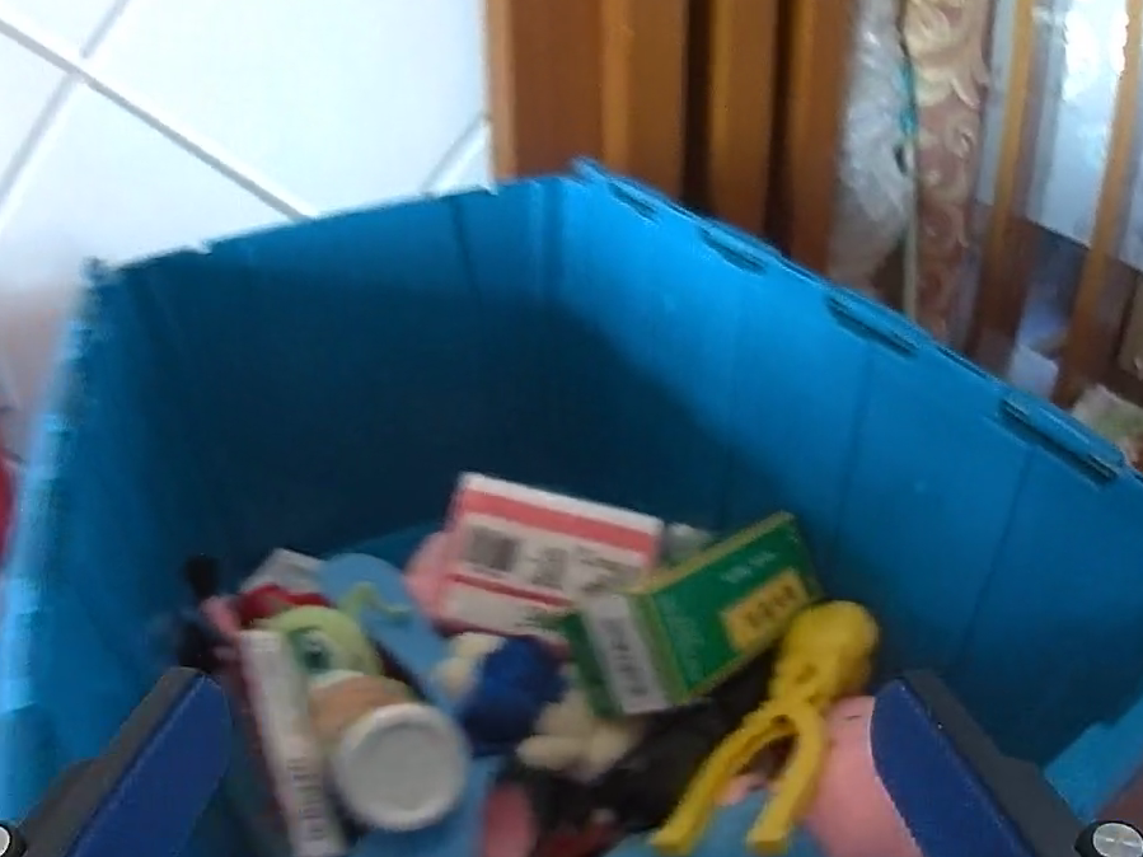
Range to the green box? Use millimeters. Use a full sentence.
Answer: The distance between the lens and the green box is 333 millimetres.
What would you say the width of the green box is? Use millimeters. Use a full sentence.
Answer: Width-wise, the green box comes in at 59 millimetres.
Checking: how far is the bin at (301,388) from the green box at (663,641)? Use millimeters. Use a full sentence.
Answer: The actual distance between the bin at (301,388) and the green box at (663,641) is close to 391 millimetres.
What's the distance from my viewpoint to the bin? Use millimeters. Use a full sentence.
Answer: The z-distance from the camera to the bin is 604 millimetres.
